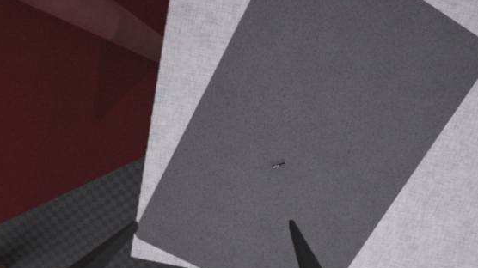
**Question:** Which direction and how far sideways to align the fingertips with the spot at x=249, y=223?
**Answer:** 1.6 centimetres to the right

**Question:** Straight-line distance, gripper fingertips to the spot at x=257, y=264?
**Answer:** 37.5 centimetres

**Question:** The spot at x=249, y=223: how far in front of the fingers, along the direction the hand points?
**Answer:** 29.7 centimetres

